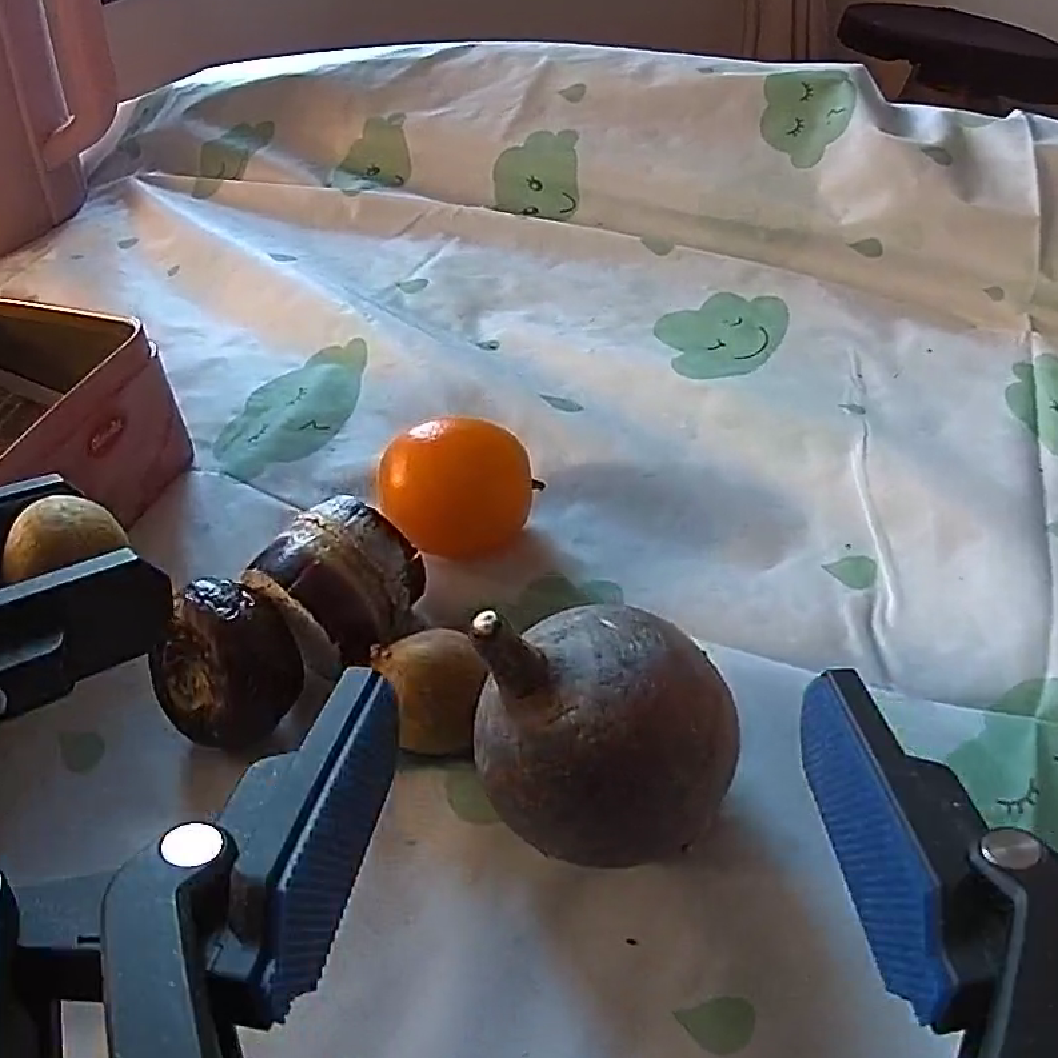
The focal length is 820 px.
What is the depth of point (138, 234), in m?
0.37
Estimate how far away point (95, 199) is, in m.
0.43
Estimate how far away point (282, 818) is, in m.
0.08
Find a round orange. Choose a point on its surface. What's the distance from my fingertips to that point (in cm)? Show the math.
Where the fingertips would meet: at (601, 696), depth ≈ 12.9 cm
Round orange: at (455, 480), depth ≈ 19.3 cm
Forward = object depth - fingertip depth = 19.3 - 12.9 = 6.4 cm
Right of the fingertips ≈ -3.4 cm
Down from the fingertips ≈ -3.4 cm
Total distance = √(forward² + right² + down²) = √(6.4² + (-3.4)² + (-3.4)²) = 8.0 cm
